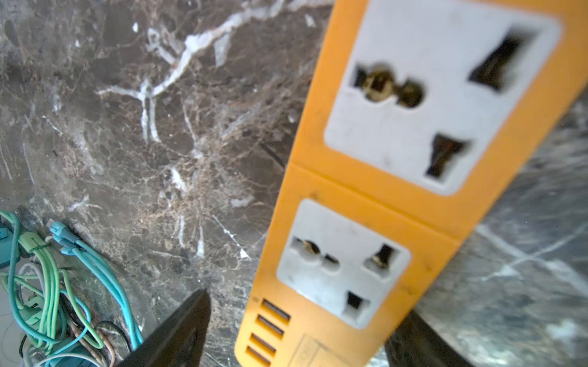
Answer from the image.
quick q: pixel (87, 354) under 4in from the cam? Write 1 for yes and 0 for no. 0
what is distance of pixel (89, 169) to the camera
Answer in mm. 161mm.
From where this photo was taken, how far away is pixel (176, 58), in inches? 4.0in.
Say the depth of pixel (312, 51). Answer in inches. 3.1in.
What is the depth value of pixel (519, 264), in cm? 7.3cm.
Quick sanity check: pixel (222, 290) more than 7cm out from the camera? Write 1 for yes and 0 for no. 1
